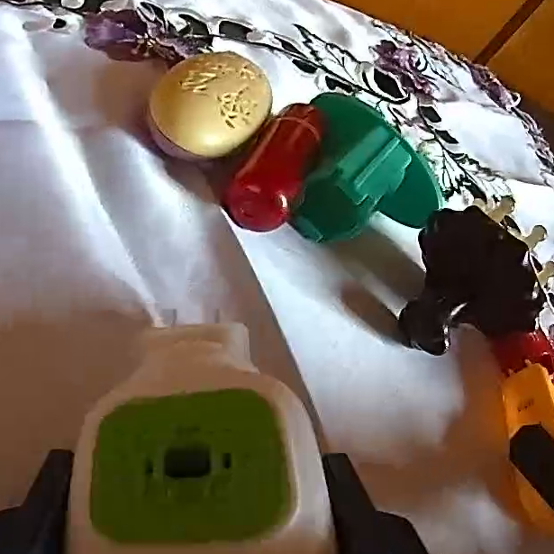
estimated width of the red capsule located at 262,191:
22 mm
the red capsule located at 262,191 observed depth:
186 mm
